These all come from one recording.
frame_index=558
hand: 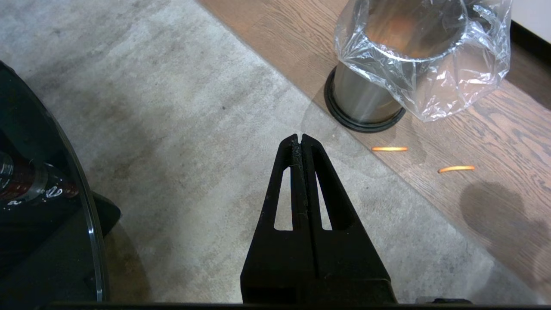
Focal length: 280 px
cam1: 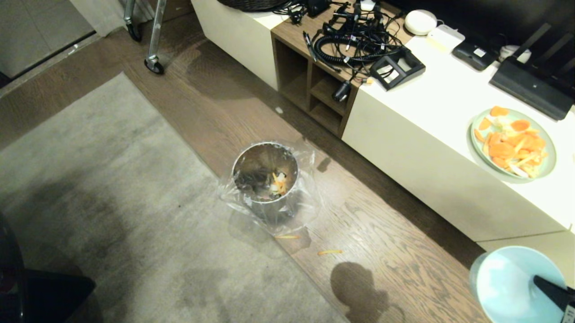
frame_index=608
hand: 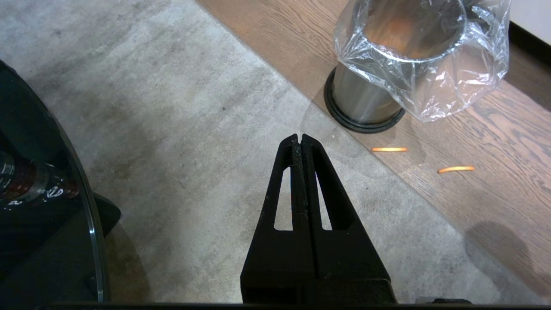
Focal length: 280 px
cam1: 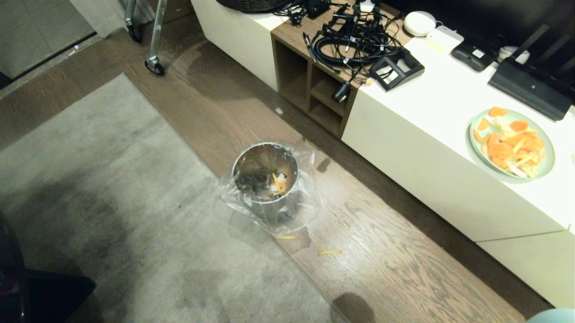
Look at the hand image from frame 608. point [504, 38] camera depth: 46 cm.
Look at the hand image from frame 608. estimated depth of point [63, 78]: 87 cm.
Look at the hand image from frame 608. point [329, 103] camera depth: 78 cm.
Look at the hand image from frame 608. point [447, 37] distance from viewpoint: 52 cm.
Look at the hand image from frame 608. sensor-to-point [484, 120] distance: 77 cm.
